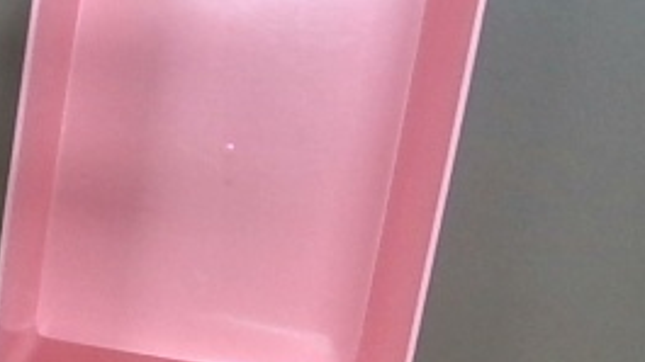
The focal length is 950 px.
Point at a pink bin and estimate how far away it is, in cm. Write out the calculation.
Location: (456, 98)
Edge pixels: (15, 141), (443, 211)
Size in the image = √((443 - 15)² + (211 - 141)²) = 434 px
Real size ≈ 24.6 cm
Distance = focal length × real size / size in the image = 950 × 24.6 / 434 = 53.8 cm
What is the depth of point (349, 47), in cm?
60.9
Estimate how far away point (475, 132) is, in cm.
61.5
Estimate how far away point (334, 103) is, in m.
0.61
